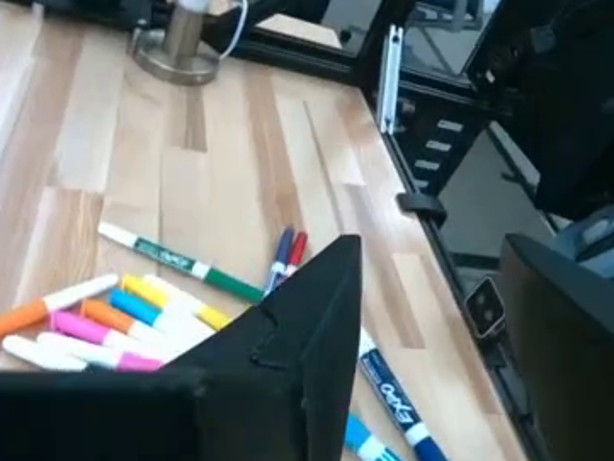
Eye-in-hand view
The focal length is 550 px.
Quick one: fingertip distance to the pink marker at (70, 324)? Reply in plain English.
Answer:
The Euclidean distance from the gripper fingertips to the pink marker at (70, 324) is 32.8 centimeters.
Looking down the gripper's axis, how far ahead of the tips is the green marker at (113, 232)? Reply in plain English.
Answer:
Looking down the gripper's axis, the fingertips are behind the green marker at (113, 232) by 28.8 centimeters.
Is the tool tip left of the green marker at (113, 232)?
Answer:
no
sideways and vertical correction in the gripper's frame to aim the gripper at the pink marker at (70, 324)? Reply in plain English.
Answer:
The sideways and vertical offset from the gripper's axis to the pink marker at (70, 324) is 21.2 centimeters left and 15.7 centimeters down.
